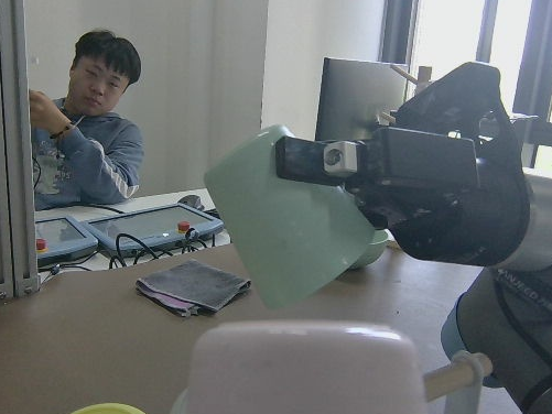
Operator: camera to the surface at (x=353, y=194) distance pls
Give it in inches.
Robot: ~10.9 in
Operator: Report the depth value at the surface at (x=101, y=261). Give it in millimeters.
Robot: ~1065 mm
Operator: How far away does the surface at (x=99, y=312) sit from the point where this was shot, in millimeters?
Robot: ~660 mm
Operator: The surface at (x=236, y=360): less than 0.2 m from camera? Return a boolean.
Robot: True
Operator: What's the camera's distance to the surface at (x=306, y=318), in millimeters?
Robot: ~689 mm
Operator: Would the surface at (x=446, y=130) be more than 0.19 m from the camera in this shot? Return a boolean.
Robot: True
